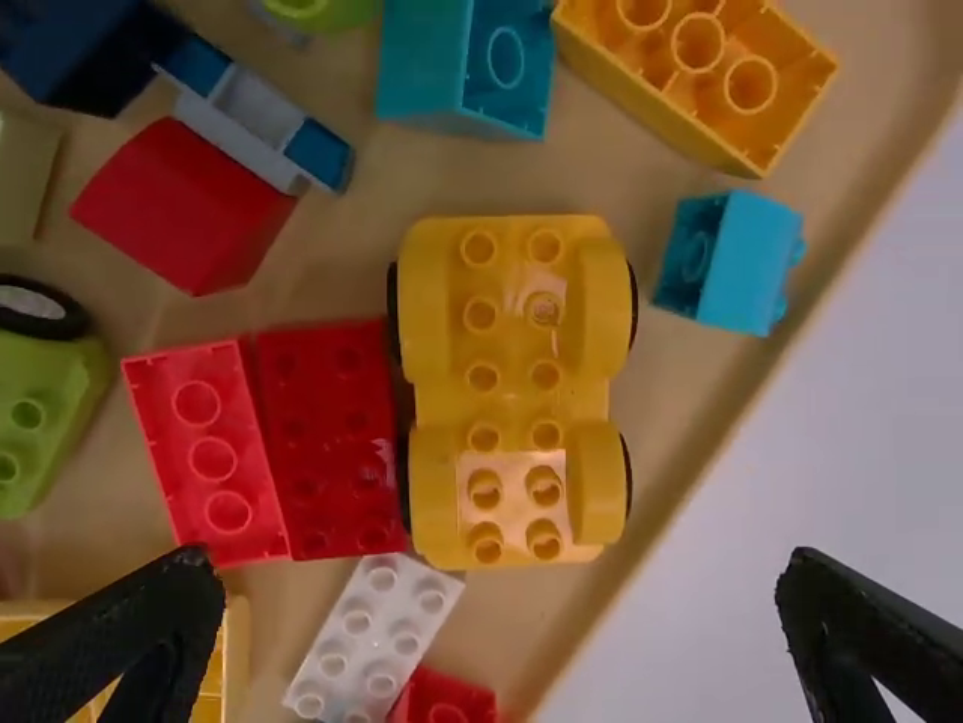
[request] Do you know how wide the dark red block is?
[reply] Around 1.3 in
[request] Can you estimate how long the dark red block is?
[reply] Around 2.5 in
